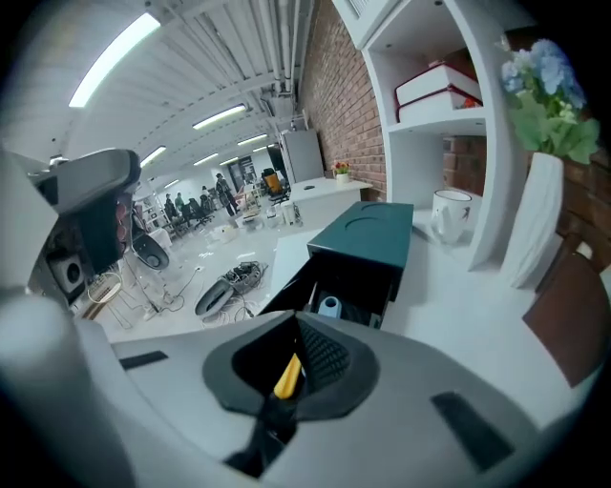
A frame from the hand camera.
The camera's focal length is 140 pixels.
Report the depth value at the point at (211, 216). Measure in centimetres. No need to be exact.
Approximately 377 centimetres
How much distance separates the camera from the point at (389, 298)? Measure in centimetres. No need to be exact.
Approximately 17 centimetres
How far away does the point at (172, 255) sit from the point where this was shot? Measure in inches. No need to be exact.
Approximately 105 inches
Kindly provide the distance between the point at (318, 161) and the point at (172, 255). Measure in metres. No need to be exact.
Approximately 3.58 metres
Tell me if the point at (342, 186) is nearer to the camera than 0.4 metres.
Nope
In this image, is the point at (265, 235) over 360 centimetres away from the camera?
Nope
